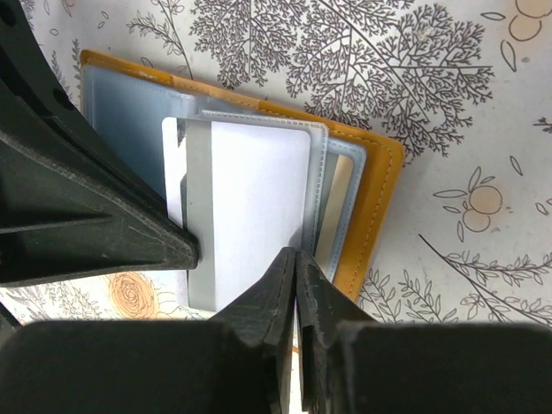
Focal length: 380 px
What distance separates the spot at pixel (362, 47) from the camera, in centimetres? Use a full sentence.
Along the camera's viewing axis, the spot at pixel (362, 47) is 13.0 cm out.
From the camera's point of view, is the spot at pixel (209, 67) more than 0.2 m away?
Nope
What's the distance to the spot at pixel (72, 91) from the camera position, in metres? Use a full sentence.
The distance from the camera to the spot at pixel (72, 91) is 0.210 m.
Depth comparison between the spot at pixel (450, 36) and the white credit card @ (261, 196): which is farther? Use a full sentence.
Comparing the spot at pixel (450, 36) with the white credit card @ (261, 196), the object at greater depth is the white credit card @ (261, 196).
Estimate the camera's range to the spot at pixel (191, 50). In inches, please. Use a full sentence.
The distance between the lens and the spot at pixel (191, 50) is 6.5 in.
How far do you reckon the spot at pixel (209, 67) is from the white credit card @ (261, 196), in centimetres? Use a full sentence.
The distance from the spot at pixel (209, 67) to the white credit card @ (261, 196) is 6.2 cm.
